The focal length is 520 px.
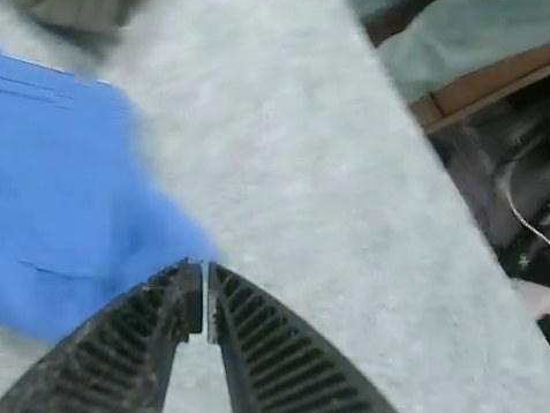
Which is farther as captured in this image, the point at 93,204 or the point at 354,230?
the point at 354,230

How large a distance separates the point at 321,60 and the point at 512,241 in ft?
3.721

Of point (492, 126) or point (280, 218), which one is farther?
point (492, 126)

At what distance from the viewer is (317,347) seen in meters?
0.102

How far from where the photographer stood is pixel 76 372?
90 millimetres

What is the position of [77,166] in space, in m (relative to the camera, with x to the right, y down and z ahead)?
(-0.101, -0.020, 0.262)

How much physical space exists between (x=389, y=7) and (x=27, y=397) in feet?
2.946

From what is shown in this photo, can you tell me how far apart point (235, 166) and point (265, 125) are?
0.035 m

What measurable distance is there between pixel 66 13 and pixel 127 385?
231 millimetres

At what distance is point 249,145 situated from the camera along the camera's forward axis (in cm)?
31.2

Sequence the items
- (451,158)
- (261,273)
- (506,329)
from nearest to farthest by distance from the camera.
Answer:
(261,273)
(506,329)
(451,158)

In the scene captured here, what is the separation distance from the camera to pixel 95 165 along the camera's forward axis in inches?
10.48

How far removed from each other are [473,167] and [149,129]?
1201 mm

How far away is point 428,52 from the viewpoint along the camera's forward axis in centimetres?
82.2

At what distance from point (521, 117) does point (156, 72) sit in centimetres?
134.3

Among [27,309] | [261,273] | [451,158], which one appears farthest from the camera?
[451,158]

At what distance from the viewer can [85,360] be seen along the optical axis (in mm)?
93

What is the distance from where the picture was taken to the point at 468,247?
37.5 centimetres

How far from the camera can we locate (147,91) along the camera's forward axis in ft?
0.951

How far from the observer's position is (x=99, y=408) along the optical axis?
8.4 centimetres

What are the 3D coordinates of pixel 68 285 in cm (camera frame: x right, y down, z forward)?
(-9.9, 3.8, 24.6)

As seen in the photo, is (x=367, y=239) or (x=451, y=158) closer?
(x=367, y=239)

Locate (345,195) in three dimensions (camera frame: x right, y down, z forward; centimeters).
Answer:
(4.4, -0.7, 33.6)
